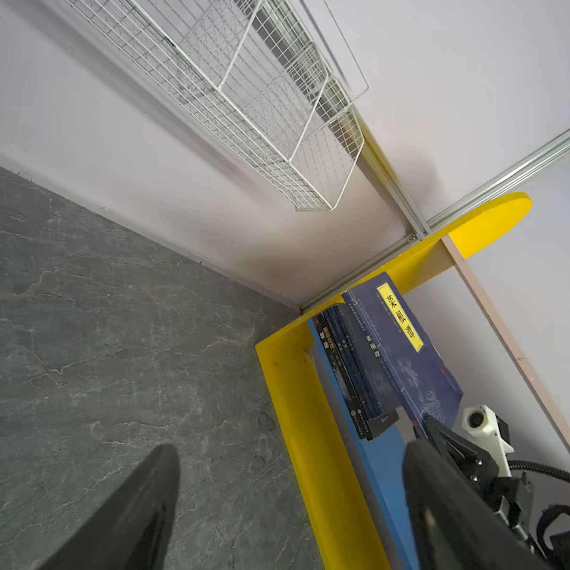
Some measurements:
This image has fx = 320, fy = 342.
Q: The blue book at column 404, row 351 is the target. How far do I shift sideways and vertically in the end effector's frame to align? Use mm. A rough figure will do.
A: The sideways and vertical offset from the gripper's axis to the blue book at column 404, row 351 is 148 millimetres right and 155 millimetres down.
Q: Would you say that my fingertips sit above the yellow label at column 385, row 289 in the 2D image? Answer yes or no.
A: No.
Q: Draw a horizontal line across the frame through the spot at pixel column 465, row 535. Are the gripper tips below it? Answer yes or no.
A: No.
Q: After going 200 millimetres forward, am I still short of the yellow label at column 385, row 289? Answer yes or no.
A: yes
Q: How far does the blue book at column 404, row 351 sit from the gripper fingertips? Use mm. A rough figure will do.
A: Around 326 millimetres to the blue book at column 404, row 351.
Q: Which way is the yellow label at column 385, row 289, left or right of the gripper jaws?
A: Right, I think.
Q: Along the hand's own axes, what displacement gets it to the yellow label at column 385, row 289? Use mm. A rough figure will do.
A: Move 138 millimetres right, 113 millimetres down and 313 millimetres forward.
